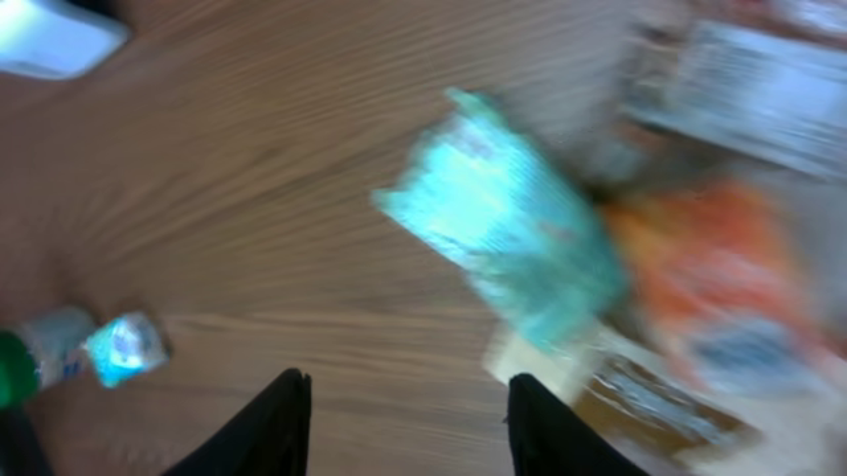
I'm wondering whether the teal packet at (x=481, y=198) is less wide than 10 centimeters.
yes
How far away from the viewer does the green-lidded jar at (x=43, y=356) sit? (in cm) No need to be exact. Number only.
39
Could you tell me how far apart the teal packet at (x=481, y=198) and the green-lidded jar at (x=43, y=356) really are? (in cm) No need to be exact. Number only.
43
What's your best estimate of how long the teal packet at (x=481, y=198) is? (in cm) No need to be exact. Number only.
13
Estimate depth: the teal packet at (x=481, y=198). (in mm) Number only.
216
